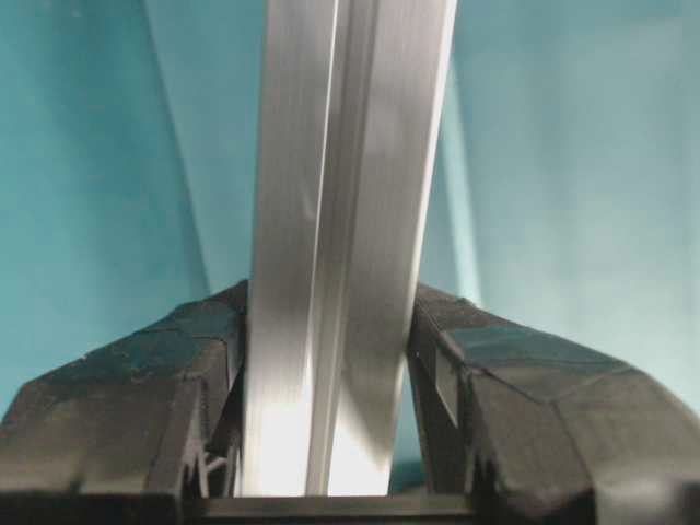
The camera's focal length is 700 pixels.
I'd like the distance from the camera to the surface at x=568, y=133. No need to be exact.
Around 478 millimeters.

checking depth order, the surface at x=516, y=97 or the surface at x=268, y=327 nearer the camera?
The surface at x=268, y=327.

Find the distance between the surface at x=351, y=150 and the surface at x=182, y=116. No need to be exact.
Around 397 millimeters.

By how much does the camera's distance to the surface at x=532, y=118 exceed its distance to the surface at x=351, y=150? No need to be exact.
Around 360 millimeters.

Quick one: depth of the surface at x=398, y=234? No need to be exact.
Around 121 millimeters.

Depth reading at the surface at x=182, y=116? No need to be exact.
Around 489 millimeters.

